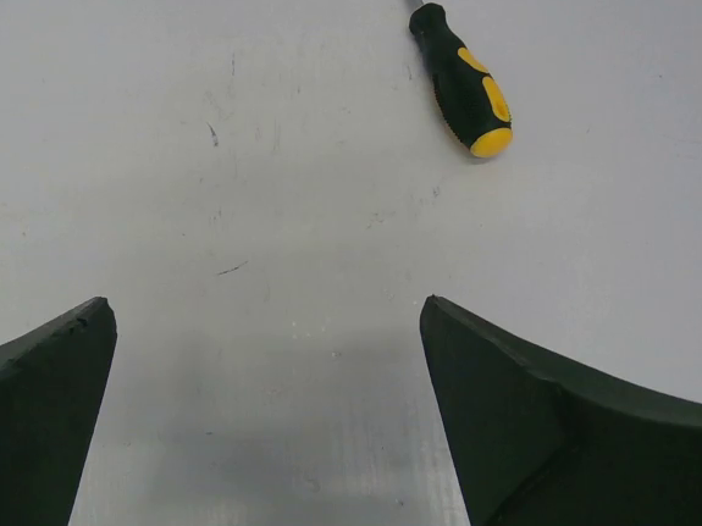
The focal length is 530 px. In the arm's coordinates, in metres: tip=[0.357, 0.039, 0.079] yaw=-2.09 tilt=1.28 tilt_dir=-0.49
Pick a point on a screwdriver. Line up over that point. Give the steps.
Screwdriver: pixel (465, 84)
Going straight down, the gripper lands at: (284, 355)
Offset right in the picture ≈ 0.081 m
Offset up in the picture ≈ 0.111 m
Picture right, in the arm's axes = (cos(yaw), sin(yaw)) = (cos(-2.09), sin(-2.09)) = (-0.496, -0.868)
Picture up, in the arm's axes = (-sin(yaw), cos(yaw)) = (0.868, -0.496)
Move = offset right × picture right + offset up × picture up = 0.081 × (-0.496, -0.868) + 0.111 × (0.868, -0.496) = (0.056, -0.125) m
New position = tip + move = (0.357, 0.039) + (0.056, -0.125) = (0.413, -0.086) m
Length of the move = √(0.056² + (-0.125)²) = 0.137 m
Already lined up (within 0.02 m)? 0.137 ≥ 0.02, so no
